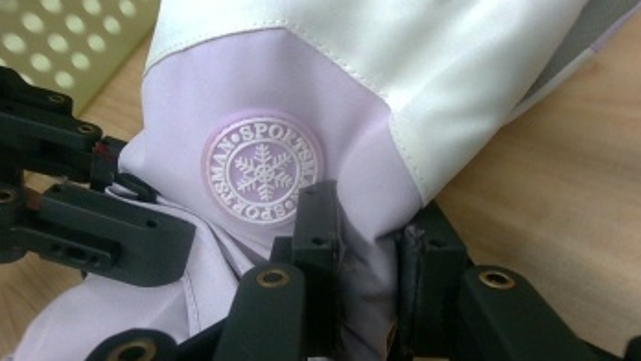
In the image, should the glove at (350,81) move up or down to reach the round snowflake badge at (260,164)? down
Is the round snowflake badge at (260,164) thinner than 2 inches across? yes
